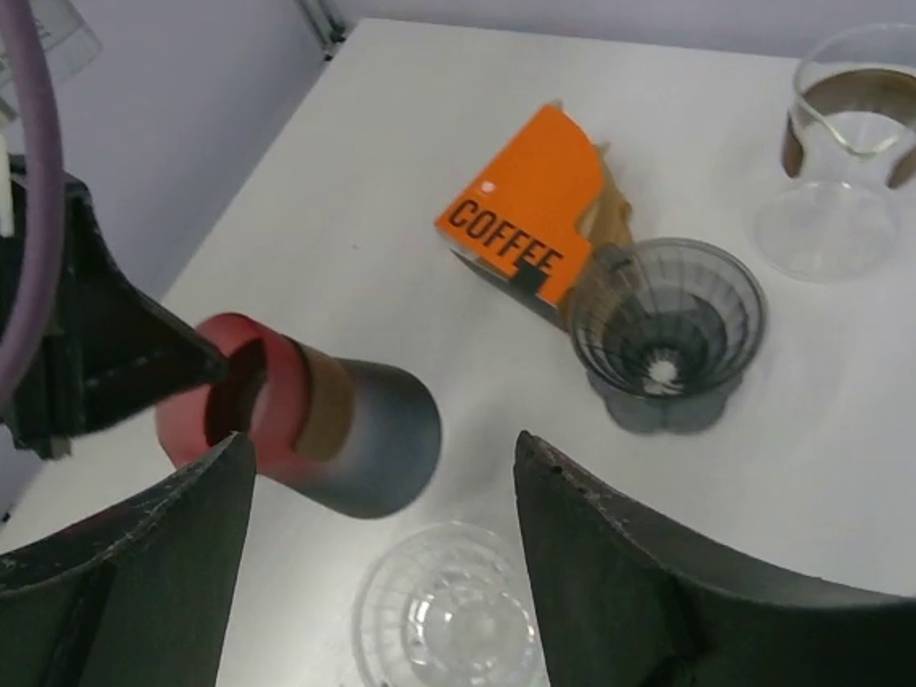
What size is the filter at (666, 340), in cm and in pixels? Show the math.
True size ≈ 12.1 cm
Edges: (666, 239), (666, 429)
Apparent size = 429 − 239 = 190 px
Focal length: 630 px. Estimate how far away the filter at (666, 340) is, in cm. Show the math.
Distance = focal length × true size / apparent size = 630 × 12.1 / 190 = 40.1 cm
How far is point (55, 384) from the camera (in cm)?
22.7
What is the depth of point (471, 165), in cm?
56.9
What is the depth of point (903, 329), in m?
0.38
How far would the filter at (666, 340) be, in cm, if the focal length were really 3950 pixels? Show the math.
Distance = focal length × true size / apparent size = 3950 × 12.1 / 190 = 251.6 cm
